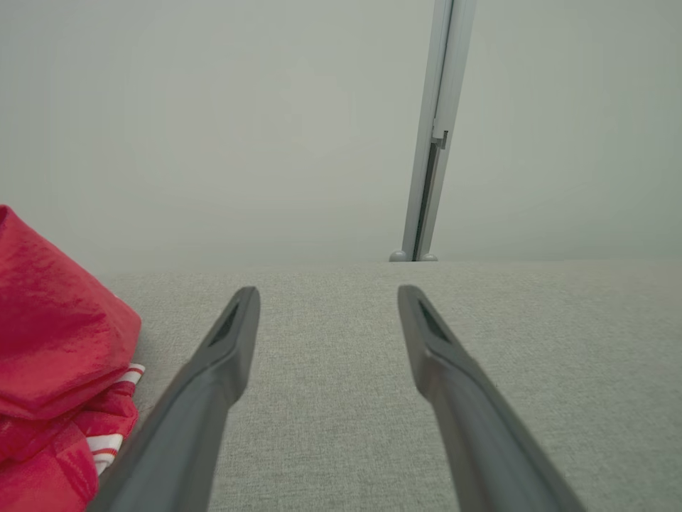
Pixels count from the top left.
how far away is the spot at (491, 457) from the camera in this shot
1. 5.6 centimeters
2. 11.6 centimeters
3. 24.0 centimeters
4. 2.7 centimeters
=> 1. 5.6 centimeters
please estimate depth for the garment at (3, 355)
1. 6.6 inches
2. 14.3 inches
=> 1. 6.6 inches
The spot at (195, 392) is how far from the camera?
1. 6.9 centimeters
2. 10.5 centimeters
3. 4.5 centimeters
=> 1. 6.9 centimeters
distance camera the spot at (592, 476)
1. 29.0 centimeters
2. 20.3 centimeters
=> 2. 20.3 centimeters
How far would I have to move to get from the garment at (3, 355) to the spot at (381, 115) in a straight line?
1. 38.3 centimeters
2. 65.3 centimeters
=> 2. 65.3 centimeters
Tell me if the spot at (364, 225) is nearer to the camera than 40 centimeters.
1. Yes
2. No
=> 2. No
